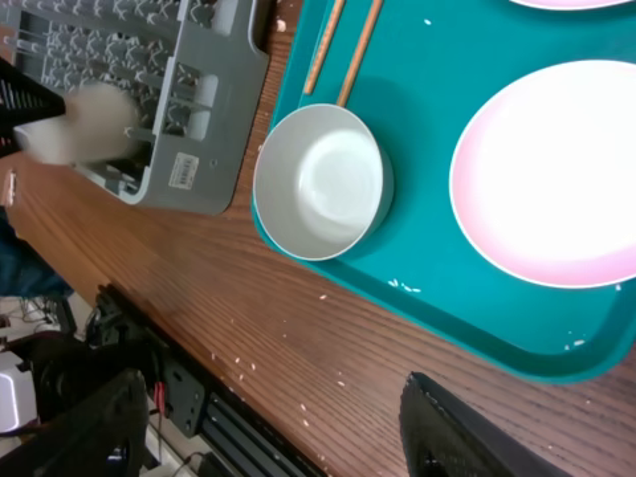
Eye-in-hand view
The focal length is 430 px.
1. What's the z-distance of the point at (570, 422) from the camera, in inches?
Around 11.3 in.
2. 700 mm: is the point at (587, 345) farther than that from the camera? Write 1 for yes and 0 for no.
0
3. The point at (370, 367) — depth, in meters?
Maybe 0.364 m.
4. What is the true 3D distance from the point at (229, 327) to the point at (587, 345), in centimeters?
That's roughly 31.5 cm.
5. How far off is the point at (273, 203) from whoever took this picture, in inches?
About 14.7 in from the camera.
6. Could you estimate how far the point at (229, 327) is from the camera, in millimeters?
It's roughly 456 mm from the lens.
